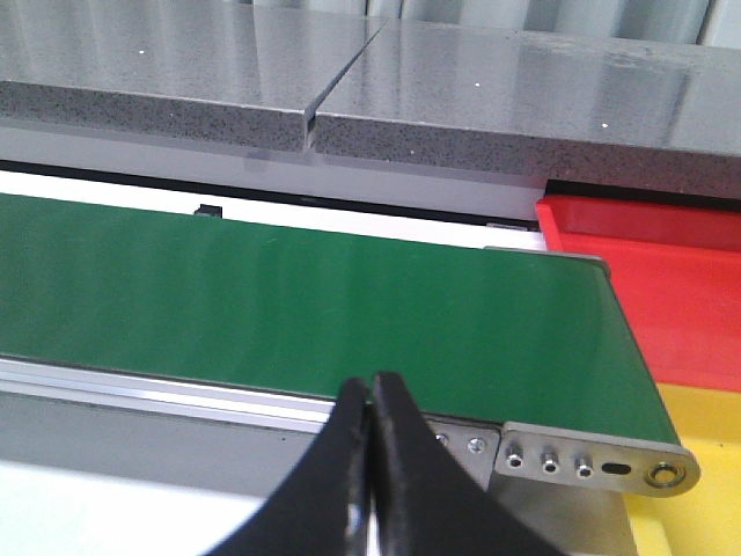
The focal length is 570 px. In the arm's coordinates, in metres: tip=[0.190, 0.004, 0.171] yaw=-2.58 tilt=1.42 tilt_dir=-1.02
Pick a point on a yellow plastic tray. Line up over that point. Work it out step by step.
Yellow plastic tray: pixel (694, 416)
Spot straight below the gripper: below the picture
Offset right in the picture ≈ 0.188 m
Offset up in the picture ≈ 0.159 m
Picture right, in the arm's axes = (cos(yaw), sin(yaw)) = (cos(-2.58), sin(-2.58)) = (-0.846, -0.533)
Picture up, in the arm's axes = (-sin(yaw), cos(yaw)) = (0.533, -0.846)
Move = offset right × picture right + offset up × picture up = 0.188 × (-0.846, -0.533) + 0.159 × (0.533, -0.846) = (-0.074, -0.235) m
Target = tip + move = (0.190, 0.004) + (-0.074, -0.235) = (0.116, -0.231) m
Length of the move = √((-0.074)² + (-0.235)²) = 0.246 m
Lined up before moving (within 0.02 m)? 0.246 ≥ 0.02, so no
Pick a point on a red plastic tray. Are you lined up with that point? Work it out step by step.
Red plastic tray: pixel (648, 290)
Spot straight below the gripper: below the picture
Offset right in the picture ≈ 0.229 m
Offset up in the picture ≈ 0.311 m
Picture right, in the arm's axes = (cos(yaw), sin(yaw)) = (cos(-2.58), sin(-2.58)) = (-0.846, -0.533)
Picture up, in the arm's axes = (-sin(yaw), cos(yaw)) = (0.533, -0.846)
Move = offset right × picture right + offset up × picture up = 0.229 × (-0.846, -0.533) + 0.311 × (0.533, -0.846) = (-0.028, -0.385) m
Target = tip + move = (0.190, 0.004) + (-0.028, -0.385) = (0.162, -0.381) m
Length of the move = √((-0.028)² + (-0.385)²) = 0.386 m
Lined up (within 0.02 m)? 0.386 ≥ 0.02, so no
